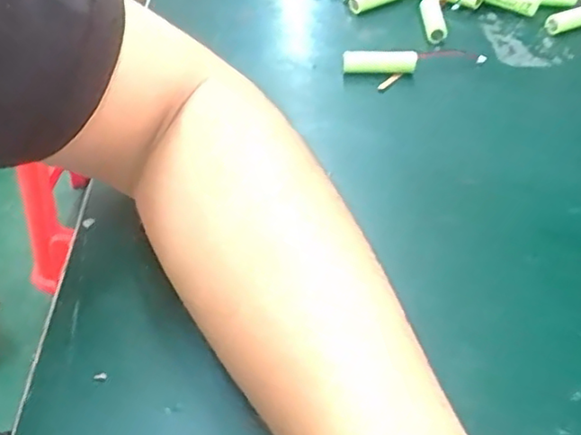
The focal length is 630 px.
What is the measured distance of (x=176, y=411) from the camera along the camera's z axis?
0.849 ft

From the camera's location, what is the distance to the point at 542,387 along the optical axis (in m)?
0.280

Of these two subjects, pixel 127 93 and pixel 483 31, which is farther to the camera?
pixel 483 31

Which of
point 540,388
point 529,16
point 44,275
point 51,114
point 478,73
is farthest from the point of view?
point 44,275

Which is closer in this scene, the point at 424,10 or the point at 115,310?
the point at 115,310

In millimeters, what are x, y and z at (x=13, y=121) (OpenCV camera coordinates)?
(-111, -39, 248)

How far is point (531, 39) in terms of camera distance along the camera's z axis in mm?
499

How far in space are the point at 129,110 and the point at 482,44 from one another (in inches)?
13.02

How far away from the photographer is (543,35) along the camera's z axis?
50.1 centimetres

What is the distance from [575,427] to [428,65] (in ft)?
0.917

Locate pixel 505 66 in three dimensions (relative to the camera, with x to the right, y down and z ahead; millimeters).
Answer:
(158, -111, 476)

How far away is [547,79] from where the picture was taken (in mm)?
462

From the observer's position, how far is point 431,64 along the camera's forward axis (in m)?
0.465

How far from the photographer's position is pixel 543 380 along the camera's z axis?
11.13 inches

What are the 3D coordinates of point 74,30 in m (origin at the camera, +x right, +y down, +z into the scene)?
(-0.083, -0.072, 0.239)

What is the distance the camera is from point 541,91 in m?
0.451

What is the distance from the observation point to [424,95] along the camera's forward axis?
17.51 inches

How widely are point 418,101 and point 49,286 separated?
1.006m

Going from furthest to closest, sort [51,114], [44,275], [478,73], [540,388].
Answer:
[44,275] > [478,73] > [540,388] > [51,114]

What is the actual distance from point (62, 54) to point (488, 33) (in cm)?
37.0

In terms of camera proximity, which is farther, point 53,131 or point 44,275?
point 44,275

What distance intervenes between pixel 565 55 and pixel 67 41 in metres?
0.381

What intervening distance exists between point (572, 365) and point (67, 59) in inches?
9.97
